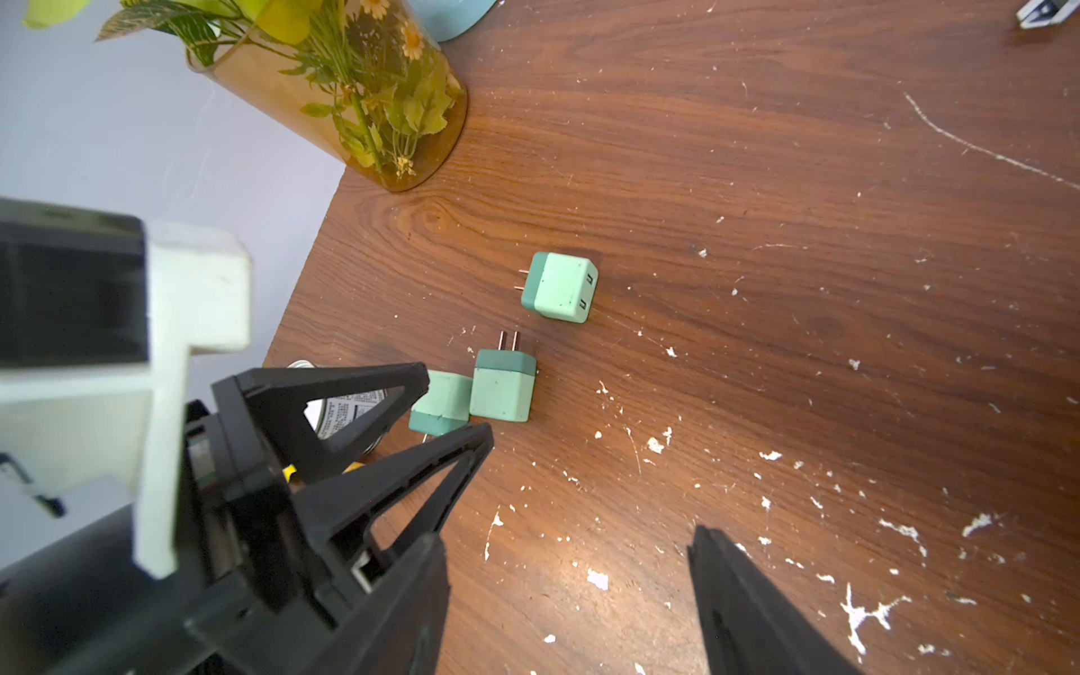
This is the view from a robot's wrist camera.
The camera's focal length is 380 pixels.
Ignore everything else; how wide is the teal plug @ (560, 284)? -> approximately 5.3 centimeters
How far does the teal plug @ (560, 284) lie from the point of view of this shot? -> approximately 28.5 centimeters
